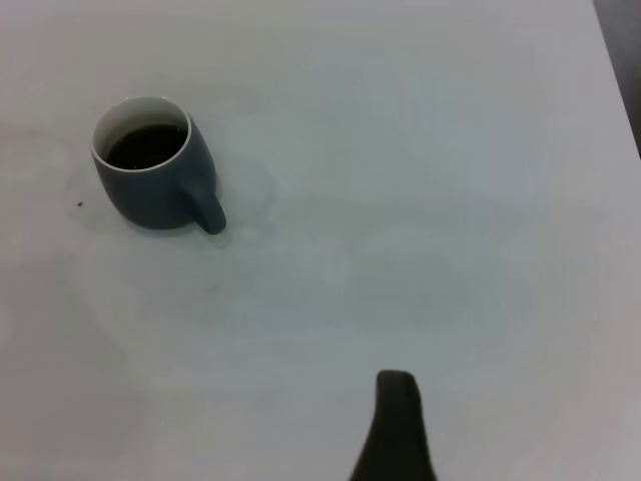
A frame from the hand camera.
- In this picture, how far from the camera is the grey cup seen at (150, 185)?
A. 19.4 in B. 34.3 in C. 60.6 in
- A
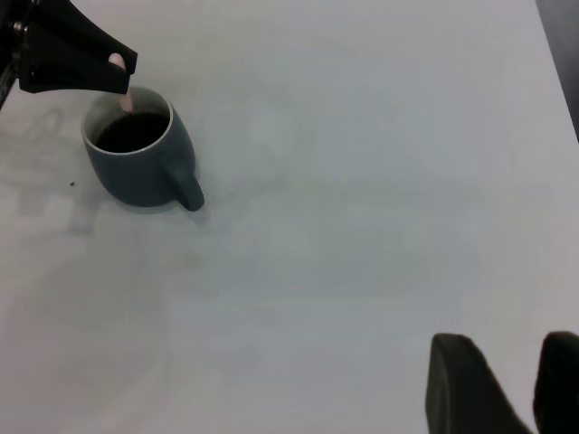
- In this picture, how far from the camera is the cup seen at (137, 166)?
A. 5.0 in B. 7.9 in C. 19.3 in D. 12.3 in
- C
